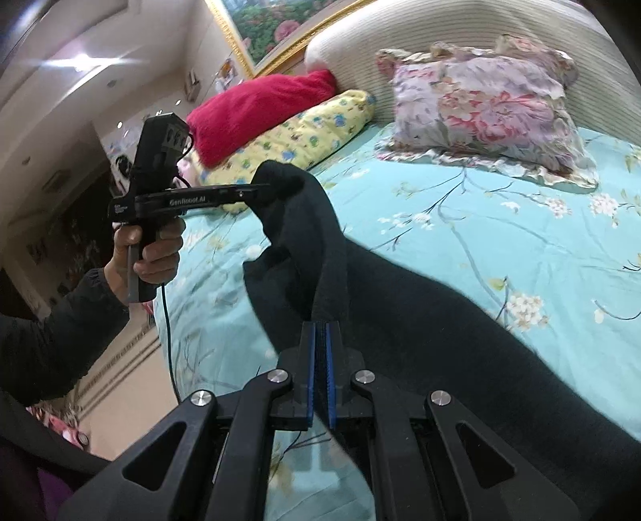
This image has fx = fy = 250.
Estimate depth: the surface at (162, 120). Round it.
17 centimetres
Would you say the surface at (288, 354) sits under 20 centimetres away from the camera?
Yes
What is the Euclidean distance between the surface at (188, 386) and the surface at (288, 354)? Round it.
23 centimetres
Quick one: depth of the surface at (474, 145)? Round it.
32 centimetres
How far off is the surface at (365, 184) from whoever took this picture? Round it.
42 centimetres
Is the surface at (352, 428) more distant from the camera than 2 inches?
Yes
